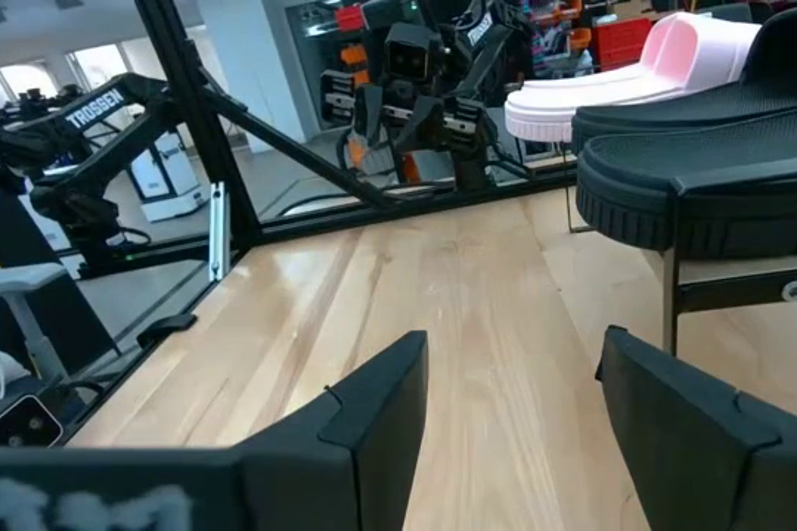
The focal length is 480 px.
Query: Robot, is the pink slide located at 703,53 under 60 cm from your finger tips? Return JSON.
Result: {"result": true}
